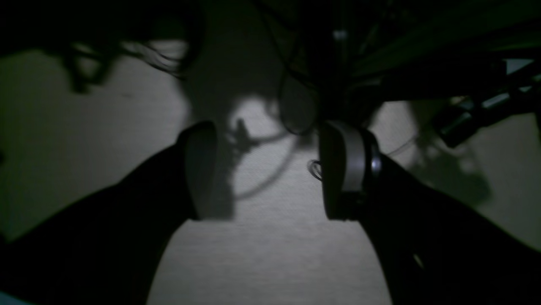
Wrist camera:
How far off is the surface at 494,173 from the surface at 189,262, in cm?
34.1 centimetres
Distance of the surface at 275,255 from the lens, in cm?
25.1 centimetres
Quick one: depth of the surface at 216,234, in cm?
25.0 centimetres
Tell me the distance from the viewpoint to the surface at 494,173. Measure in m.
0.235 metres
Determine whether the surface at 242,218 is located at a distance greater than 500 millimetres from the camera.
no
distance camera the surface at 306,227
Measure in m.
0.244 metres
